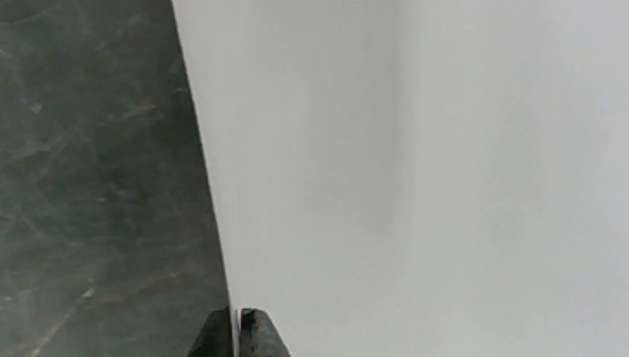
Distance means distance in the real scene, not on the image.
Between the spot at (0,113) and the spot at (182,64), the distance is 50mm.
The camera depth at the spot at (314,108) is 217mm.
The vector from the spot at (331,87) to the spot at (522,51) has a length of 61mm.
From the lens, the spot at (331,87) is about 217mm away.
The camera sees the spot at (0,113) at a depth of 190mm.
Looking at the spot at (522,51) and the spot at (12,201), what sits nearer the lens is the spot at (12,201).
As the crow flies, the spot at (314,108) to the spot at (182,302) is 68mm.
